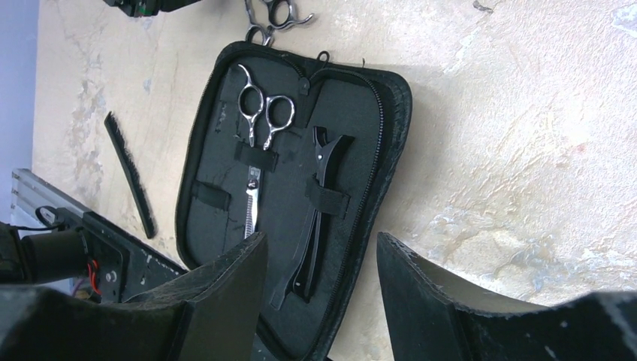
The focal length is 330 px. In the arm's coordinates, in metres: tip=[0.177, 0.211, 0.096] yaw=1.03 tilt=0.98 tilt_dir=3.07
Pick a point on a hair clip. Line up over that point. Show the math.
Hair clip: pixel (324, 167)
Spot straight below the gripper: (391, 226)
Gap right in the image ≈ -0.034 m
Gap up in the image ≈ 0.039 m
Image right, in the arm's axes = (cos(yaw), sin(yaw)) = (cos(1.03), sin(1.03)) = (0.515, 0.857)
Image up, in the arm's axes = (-sin(yaw), cos(yaw)) = (-0.857, 0.515)
Move = gap right · image right + gap up · image up = -0.034 · (0.515, 0.857) + 0.039 · (-0.857, 0.515) = (-0.051, -0.009) m
Target = tip + move = (0.177, 0.211) + (-0.051, -0.009) = (0.126, 0.202) m
Distance to move = √((-0.051)² + (-0.009)²) = 0.052 m
Already lined up (within 0.02 m)? 0.052 ≥ 0.02, so no
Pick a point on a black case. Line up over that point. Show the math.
Black case: pixel (391, 135)
Spot straight below the gripper: (391, 226)
Gap right in the image ≈ 0.012 m
Gap up in the image ≈ 0.056 m
Image right, in the arm's axes = (cos(yaw), sin(yaw)) = (cos(1.03), sin(1.03)) = (0.515, 0.857)
Image up, in the arm's axes = (-sin(yaw), cos(yaw)) = (-0.857, 0.515)
Move = gap right · image right + gap up · image up = 0.012 · (0.515, 0.857) + 0.056 · (-0.857, 0.515) = (-0.042, 0.039) m
Target = tip + move = (0.177, 0.211) + (-0.042, 0.039) = (0.135, 0.250) m
Distance to move = √((-0.042)² + 0.039²) = 0.057 m
Already lined up (within 0.02 m)? 0.057 ≥ 0.02, so no
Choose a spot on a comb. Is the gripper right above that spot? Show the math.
Comb: pixel (129, 169)
Spot straight below the gripper: (391, 226)
Gap right in the image ≈ -0.323 m
Gap up in the image ≈ 0.049 m
Image right, in the arm's axes = (cos(yaw), sin(yaw)) = (cos(1.03), sin(1.03)) = (0.515, 0.857)
Image up, in the arm's axes = (-sin(yaw), cos(yaw)) = (-0.857, 0.515)
Move = gap right · image right + gap up · image up = -0.323 · (0.515, 0.857) + 0.049 · (-0.857, 0.515) = (-0.208, -0.252) m
Target = tip + move = (0.177, 0.211) + (-0.208, -0.252) = (-0.031, -0.041) m
Distance to move = √((-0.208)² + (-0.252)²) = 0.327 m
Lined up (within 0.02 m)? 0.327 ≥ 0.02, so no
